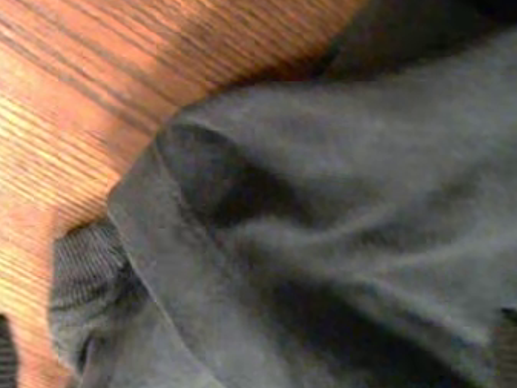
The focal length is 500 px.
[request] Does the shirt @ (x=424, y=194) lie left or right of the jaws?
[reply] Hmm, right.
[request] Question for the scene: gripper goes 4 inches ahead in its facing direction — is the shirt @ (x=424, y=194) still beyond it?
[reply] No.
